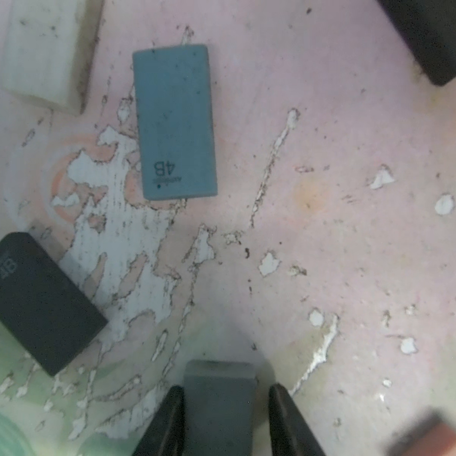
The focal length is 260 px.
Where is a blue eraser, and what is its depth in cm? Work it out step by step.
Pixel: (171, 70)
Edges: (138, 125), (212, 119)
Size in pixels = √((212 − 138)² + (125 − 119)²) = 74 px
Physical size ≈ 2.4 cm
Depth = focal length × physical size / size in pixels = 260 × 2.4 / 74 = 8.4 cm
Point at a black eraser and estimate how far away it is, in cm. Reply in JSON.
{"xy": [19, 282], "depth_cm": 8.7}
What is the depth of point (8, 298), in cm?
8.7
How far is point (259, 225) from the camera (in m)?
0.090
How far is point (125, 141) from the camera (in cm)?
9.1
